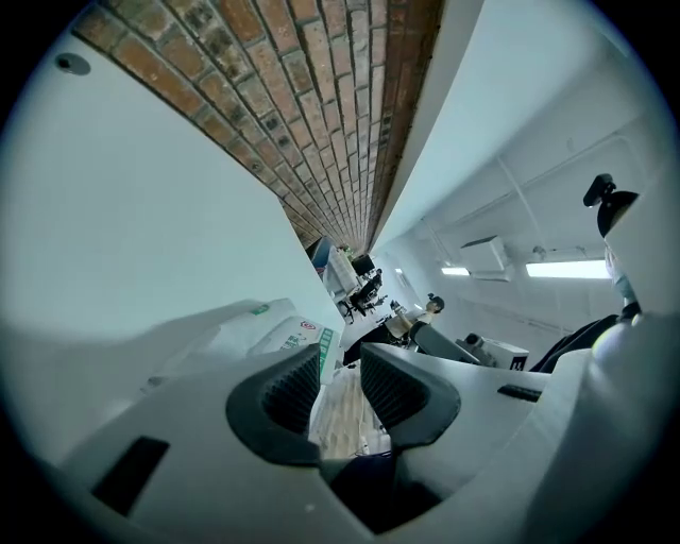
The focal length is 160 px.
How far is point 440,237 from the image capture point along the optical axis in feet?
12.38

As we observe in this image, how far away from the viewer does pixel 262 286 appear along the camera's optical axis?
26.0 cm

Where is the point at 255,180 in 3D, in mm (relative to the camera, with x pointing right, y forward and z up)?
(-294, 479, 310)

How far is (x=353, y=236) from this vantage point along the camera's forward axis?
7.559 feet

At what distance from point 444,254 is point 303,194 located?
14.252ft

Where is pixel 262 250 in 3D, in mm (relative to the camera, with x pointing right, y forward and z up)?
(-166, 325, 40)

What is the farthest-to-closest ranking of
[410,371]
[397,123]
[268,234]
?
[397,123] > [268,234] > [410,371]

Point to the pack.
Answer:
[260,328]

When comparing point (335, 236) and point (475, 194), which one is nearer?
point (335, 236)

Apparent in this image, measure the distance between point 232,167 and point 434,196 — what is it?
213.3 cm

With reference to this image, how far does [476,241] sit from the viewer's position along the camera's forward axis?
252.8 centimetres

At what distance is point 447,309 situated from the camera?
13.577 feet

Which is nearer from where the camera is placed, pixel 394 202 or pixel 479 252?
pixel 394 202

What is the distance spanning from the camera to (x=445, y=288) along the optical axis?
431.3cm

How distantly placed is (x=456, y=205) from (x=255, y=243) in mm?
3480

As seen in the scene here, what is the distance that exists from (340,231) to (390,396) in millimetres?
1717

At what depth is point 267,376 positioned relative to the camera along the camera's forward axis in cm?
6.5

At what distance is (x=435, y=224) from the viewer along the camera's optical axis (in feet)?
11.74
